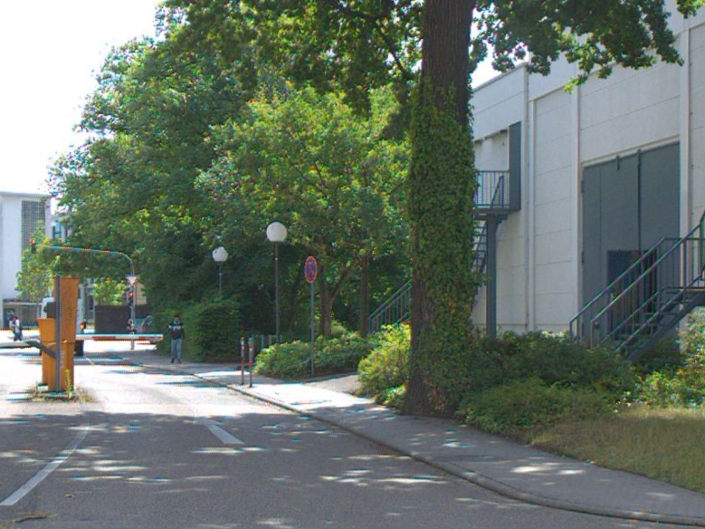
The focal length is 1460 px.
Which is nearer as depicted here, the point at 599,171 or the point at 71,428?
the point at 71,428

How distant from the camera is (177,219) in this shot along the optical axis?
6848 cm

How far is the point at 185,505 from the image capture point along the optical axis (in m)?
11.4

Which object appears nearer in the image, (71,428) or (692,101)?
(71,428)

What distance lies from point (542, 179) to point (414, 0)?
14.0m

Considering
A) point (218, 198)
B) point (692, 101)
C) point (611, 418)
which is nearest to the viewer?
point (611, 418)

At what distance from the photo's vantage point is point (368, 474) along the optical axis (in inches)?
546

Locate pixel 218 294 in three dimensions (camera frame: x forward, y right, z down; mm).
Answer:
(51802, -4768, 1021)

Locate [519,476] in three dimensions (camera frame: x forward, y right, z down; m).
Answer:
(13.48, 1.53, 1.86)

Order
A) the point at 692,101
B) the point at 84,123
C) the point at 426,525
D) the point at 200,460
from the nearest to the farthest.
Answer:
the point at 426,525, the point at 200,460, the point at 692,101, the point at 84,123

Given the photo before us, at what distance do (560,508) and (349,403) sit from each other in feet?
39.2

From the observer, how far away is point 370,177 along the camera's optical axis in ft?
139

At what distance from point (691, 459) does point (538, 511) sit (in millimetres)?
3246

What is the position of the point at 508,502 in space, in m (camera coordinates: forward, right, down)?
(12.10, 1.28, 1.87)

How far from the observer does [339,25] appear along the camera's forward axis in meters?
25.6

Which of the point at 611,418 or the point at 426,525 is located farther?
the point at 611,418

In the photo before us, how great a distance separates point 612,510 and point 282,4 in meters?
15.1

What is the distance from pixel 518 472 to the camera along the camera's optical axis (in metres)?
13.9

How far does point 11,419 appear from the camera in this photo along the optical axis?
2009cm

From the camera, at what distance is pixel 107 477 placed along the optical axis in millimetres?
13278

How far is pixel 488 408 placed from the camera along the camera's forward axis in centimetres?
1932

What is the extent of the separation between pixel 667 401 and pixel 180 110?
1594 inches

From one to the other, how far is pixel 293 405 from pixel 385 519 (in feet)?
43.9
